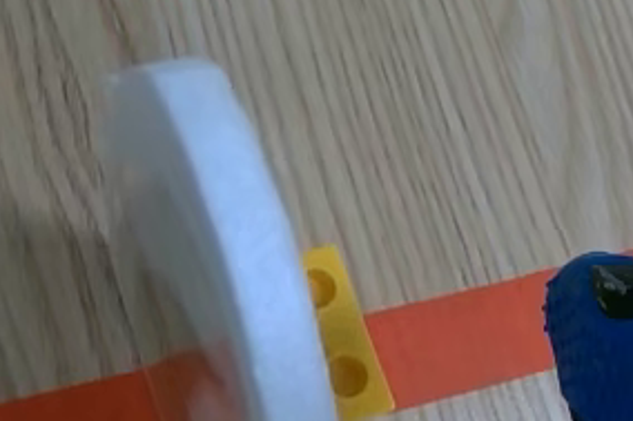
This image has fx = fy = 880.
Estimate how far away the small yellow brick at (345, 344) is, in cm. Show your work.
Actual size ≈ 3.1 cm
Edge pixels: (313, 248), (369, 415)
Size in pixels = √((369 - 313)² + (415 - 248)²) = 176 px
Distance from the camera = focal length × actual size / size in pixels = 880 × 3.1 / 176 = 15.5 cm
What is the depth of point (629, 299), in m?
0.10
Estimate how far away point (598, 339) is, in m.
0.11
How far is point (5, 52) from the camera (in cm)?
18.1
